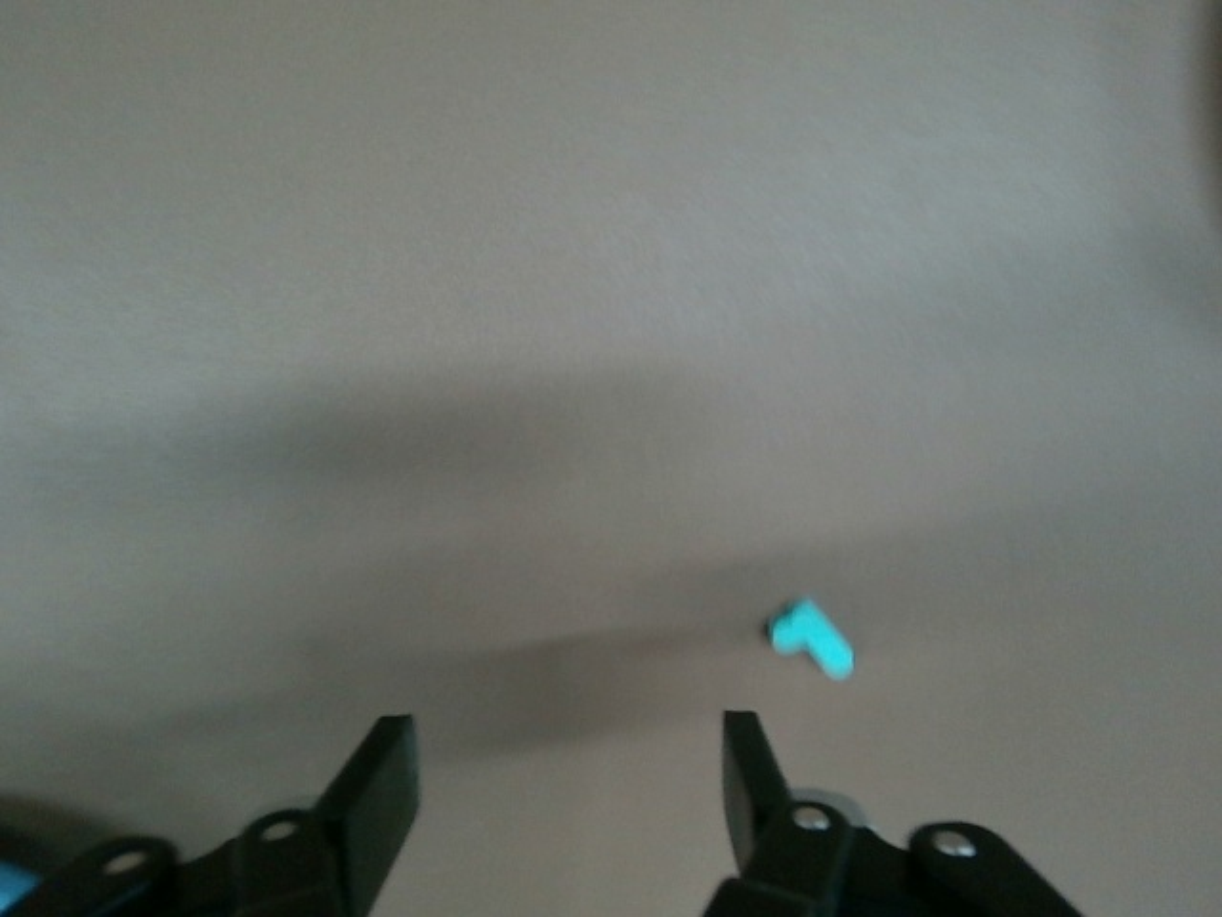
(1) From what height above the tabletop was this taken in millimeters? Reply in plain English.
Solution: The camera is 219mm above the tabletop.
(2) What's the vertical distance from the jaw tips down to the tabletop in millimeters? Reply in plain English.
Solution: The tool tip's height over the tabletop is 67mm.
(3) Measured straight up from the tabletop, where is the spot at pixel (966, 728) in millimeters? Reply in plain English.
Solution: The spot at pixel (966, 728) is 0mm above the tabletop.
